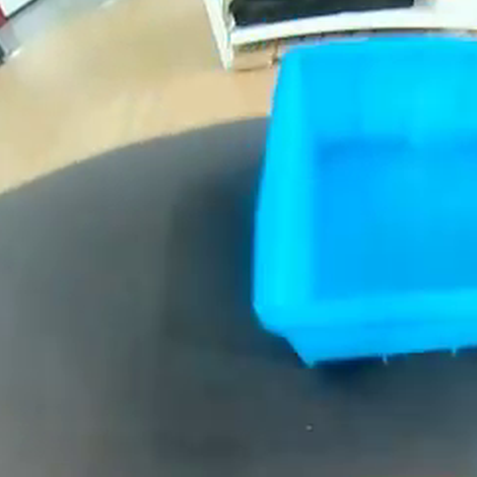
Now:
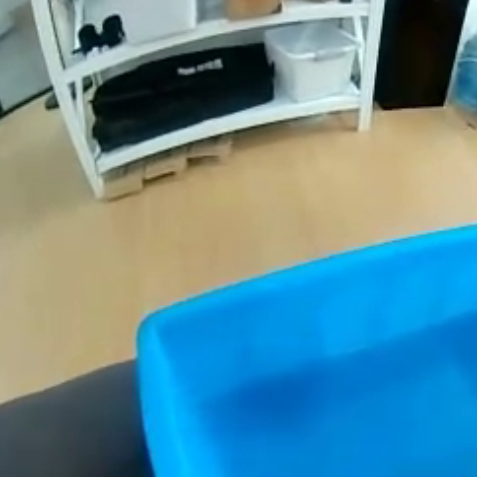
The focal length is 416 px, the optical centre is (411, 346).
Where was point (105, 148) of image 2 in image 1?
[240, 24]
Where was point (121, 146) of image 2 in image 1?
[256, 24]
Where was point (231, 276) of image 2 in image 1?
hidden
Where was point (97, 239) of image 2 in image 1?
[220, 102]
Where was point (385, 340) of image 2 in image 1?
[470, 136]
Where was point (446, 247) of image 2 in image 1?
out of view
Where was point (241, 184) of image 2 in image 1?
hidden
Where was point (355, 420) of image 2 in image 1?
[432, 180]
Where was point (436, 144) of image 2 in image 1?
out of view
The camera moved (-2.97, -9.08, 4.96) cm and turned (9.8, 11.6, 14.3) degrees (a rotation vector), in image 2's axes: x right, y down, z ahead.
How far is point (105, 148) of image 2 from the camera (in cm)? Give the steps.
Same point in image 1: (240, 24)
Lens distortion: too large to triangulate
Depth by eye ≈ 107.9 cm
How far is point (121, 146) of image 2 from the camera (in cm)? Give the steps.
Same point in image 1: (256, 24)
Lens distortion: too large to triangulate
Depth by eye ≈ 111.2 cm
